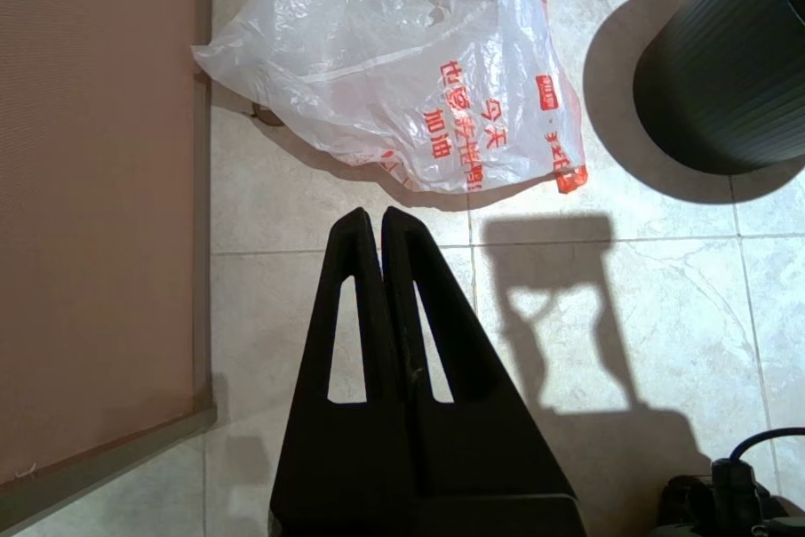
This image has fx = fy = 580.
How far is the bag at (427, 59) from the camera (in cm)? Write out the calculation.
Real span ≈ 37.7 cm
Edges: (196, 59), (556, 59)
Span in pixels = 556 − 196 = 360 px
Depth = focal length × real span ÷ span in pixels = 580 × 37.7 ÷ 360 = 60.7 cm
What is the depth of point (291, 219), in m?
0.683
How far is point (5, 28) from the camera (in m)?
0.329
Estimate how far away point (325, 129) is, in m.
0.612
